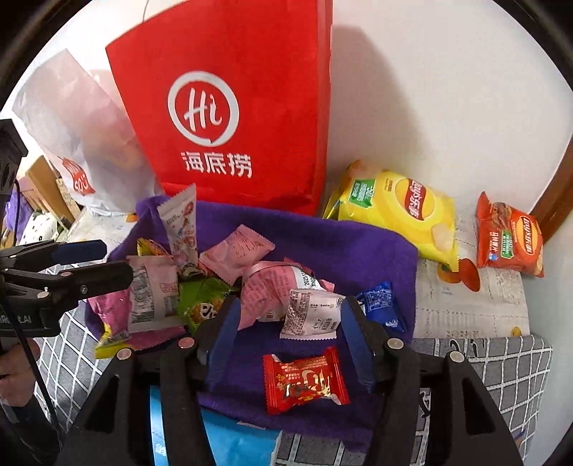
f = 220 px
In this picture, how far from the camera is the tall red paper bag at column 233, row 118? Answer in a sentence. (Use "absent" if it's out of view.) The camera sees the tall red paper bag at column 233, row 118 at a depth of 17.2 centimetres.
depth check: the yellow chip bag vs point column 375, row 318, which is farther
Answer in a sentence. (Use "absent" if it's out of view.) Comparing the yellow chip bag with point column 375, row 318, the object at greater depth is the yellow chip bag.
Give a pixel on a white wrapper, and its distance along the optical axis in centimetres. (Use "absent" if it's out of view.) column 311, row 315, 16.3 centimetres
